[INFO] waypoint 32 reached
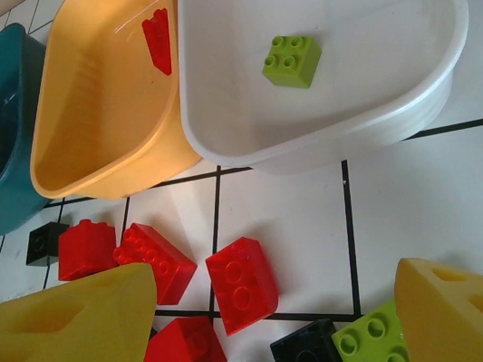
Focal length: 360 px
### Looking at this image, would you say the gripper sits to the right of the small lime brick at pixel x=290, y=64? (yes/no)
no

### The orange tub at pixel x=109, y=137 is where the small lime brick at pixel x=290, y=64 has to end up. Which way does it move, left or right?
left

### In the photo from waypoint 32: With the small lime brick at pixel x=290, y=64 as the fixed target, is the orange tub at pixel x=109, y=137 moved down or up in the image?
up

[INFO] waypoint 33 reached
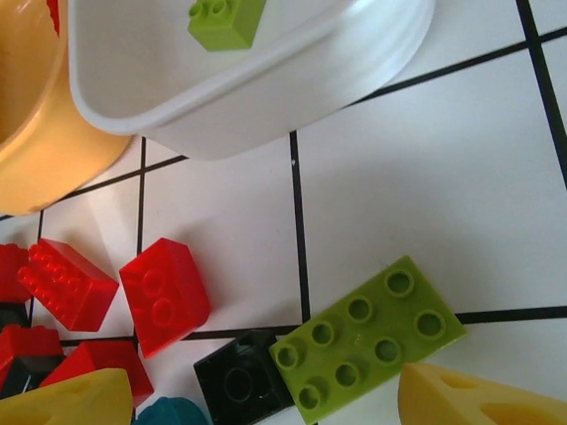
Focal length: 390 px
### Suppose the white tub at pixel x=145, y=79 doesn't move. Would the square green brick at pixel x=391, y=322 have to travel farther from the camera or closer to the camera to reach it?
farther

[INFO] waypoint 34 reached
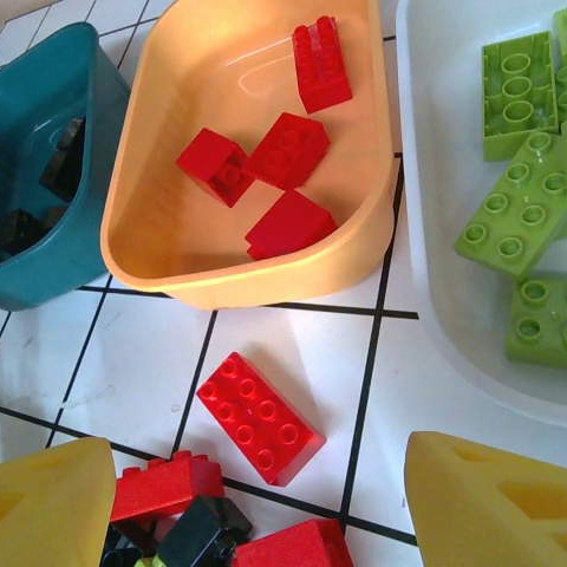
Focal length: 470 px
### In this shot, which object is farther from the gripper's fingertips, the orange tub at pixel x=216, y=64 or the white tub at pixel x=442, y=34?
the orange tub

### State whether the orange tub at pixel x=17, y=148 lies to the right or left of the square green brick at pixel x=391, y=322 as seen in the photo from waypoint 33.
left

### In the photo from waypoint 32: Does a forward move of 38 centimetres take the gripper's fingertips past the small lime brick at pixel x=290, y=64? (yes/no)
yes

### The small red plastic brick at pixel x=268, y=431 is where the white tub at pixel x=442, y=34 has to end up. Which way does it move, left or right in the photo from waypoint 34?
left

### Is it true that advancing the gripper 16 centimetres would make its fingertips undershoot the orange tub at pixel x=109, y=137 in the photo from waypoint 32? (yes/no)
yes

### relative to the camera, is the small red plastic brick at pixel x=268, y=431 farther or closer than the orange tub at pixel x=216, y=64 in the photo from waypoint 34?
closer

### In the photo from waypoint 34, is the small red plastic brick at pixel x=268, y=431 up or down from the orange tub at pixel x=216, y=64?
down

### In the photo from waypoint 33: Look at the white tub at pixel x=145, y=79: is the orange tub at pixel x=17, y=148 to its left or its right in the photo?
left

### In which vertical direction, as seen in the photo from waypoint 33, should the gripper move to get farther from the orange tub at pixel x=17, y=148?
down

